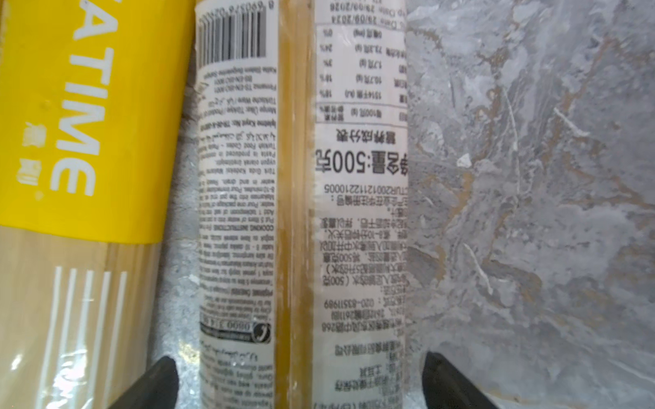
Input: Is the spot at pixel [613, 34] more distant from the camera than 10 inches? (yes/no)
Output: No.
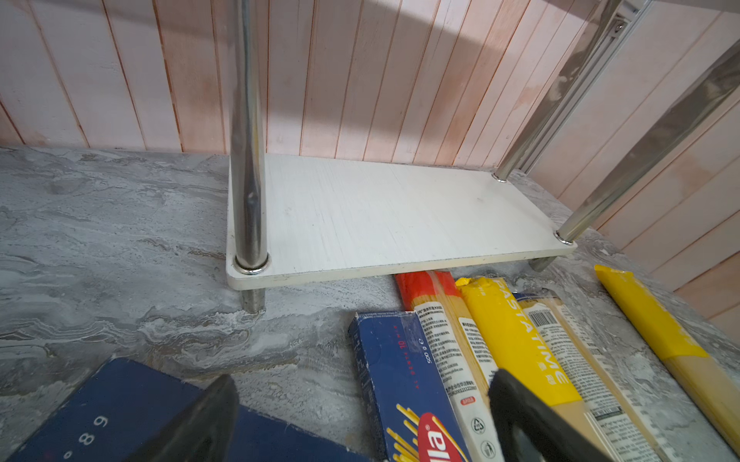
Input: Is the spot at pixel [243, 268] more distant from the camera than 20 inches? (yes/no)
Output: No.
